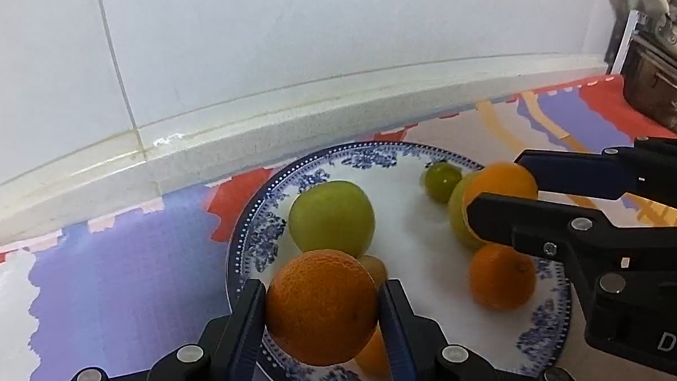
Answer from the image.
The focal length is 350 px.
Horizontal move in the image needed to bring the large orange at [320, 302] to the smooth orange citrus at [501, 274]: right.
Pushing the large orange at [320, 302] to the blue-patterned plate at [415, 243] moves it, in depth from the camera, farther
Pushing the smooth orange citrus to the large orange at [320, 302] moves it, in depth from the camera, closer
